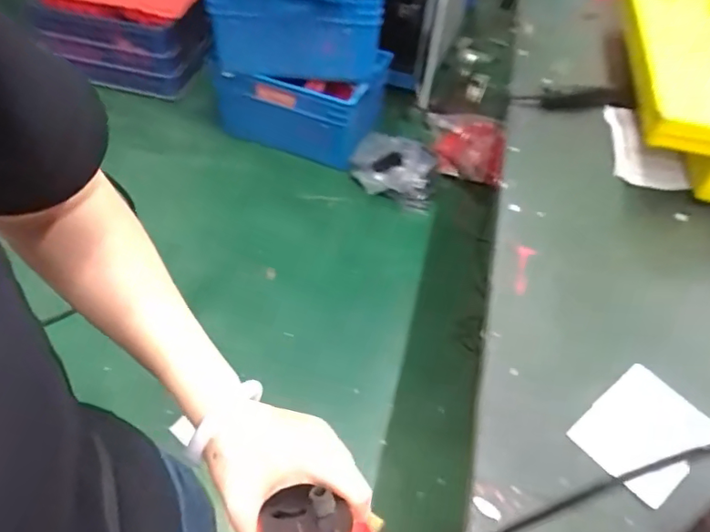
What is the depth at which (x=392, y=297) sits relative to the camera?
159.3 cm

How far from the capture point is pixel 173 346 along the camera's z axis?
1.273 feet

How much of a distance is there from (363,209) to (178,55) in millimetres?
857

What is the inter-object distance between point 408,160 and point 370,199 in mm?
190

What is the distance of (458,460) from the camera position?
4.182 feet

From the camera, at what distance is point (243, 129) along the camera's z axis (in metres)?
1.90

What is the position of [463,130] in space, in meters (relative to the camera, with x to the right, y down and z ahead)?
(0.354, -0.442, 1.763)

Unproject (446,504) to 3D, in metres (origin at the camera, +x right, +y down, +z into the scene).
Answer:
(0.210, 0.550, 1.246)

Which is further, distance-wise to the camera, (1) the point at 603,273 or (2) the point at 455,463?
(2) the point at 455,463

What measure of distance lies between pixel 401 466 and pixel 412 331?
36.6 cm

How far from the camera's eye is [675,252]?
2.509ft

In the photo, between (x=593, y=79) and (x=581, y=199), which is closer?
(x=581, y=199)

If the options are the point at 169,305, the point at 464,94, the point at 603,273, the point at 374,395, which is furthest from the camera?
the point at 464,94

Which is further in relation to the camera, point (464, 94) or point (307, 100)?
point (464, 94)

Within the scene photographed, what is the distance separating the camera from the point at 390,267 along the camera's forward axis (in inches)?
65.08

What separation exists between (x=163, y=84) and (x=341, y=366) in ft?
4.10

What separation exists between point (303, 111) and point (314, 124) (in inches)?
2.10

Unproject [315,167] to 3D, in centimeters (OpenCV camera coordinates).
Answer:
(-13.6, -34.1, 186.5)

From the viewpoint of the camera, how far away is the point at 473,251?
5.334 feet

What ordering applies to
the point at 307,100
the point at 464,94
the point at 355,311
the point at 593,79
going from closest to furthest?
1. the point at 593,79
2. the point at 355,311
3. the point at 307,100
4. the point at 464,94

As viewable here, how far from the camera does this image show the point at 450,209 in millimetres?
1738

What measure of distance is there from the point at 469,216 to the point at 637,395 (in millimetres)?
1144

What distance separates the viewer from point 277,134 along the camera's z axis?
6.137ft
